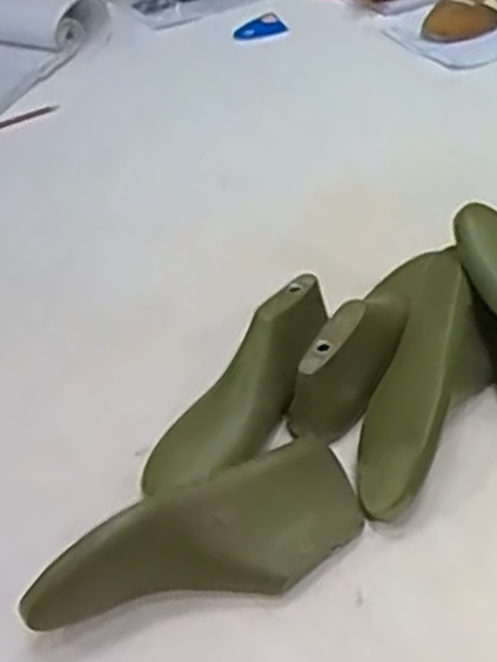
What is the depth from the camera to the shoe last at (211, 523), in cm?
64.8
